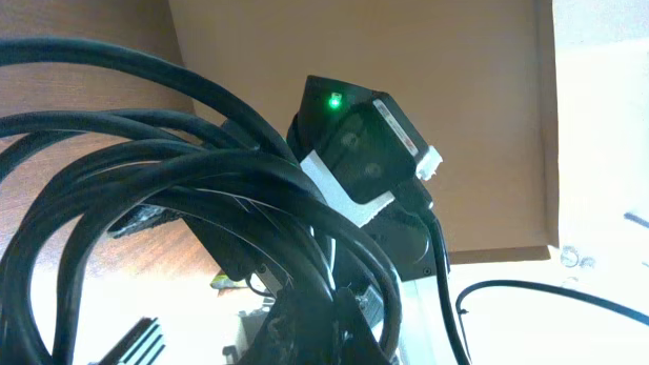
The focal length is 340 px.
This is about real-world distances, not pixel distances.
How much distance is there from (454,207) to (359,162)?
0.690 metres

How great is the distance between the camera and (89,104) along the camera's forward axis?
0.513 metres

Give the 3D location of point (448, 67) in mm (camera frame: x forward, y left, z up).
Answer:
(737, -268, 248)

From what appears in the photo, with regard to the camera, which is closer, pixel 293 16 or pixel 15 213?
pixel 15 213

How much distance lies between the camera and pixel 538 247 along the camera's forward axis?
0.794 metres

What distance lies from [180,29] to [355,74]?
1.395 ft

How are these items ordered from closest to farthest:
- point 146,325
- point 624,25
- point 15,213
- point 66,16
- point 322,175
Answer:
1. point 322,175
2. point 15,213
3. point 66,16
4. point 146,325
5. point 624,25

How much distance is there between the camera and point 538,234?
0.786 meters

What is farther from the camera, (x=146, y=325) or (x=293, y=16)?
(x=293, y=16)

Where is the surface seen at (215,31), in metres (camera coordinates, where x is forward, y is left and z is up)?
(0.792, 0.255, 0.353)

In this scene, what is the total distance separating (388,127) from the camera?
0.523 feet

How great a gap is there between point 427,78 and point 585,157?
0.756 meters

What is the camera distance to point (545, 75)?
2.324 feet

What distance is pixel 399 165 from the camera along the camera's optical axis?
0.531ft

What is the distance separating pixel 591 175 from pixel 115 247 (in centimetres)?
137.2

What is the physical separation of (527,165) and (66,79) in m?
0.869

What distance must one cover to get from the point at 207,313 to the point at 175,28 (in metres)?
0.662

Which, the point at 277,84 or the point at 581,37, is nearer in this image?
the point at 277,84

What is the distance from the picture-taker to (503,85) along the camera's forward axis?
0.728 metres

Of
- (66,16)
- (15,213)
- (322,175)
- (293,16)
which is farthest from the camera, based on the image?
(293,16)

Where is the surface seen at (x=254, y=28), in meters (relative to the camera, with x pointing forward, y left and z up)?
(0.781, 0.161, 0.352)

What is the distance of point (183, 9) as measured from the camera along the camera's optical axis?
78.9 cm

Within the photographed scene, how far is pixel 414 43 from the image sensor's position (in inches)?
29.03
